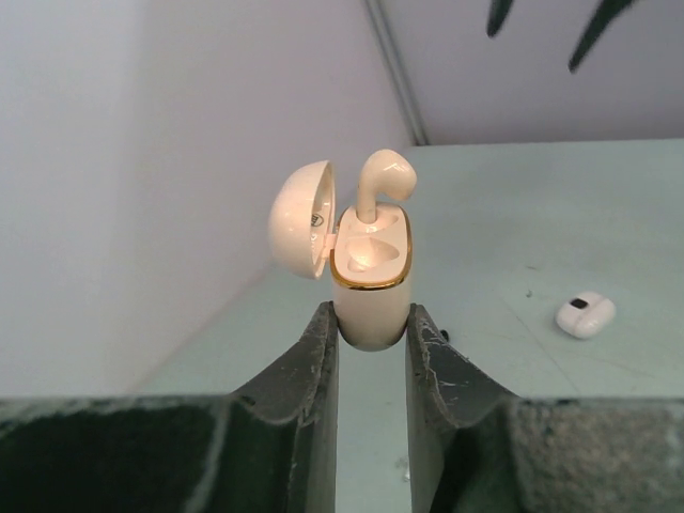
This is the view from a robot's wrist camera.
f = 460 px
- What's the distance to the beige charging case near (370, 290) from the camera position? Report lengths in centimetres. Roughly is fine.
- 12 centimetres.
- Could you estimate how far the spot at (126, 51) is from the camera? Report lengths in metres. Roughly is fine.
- 0.63 metres.
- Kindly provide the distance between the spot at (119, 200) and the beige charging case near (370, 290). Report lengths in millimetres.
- 619 millimetres.
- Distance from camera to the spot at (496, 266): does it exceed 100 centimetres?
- Nope.
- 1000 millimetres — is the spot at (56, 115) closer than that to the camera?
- Yep.
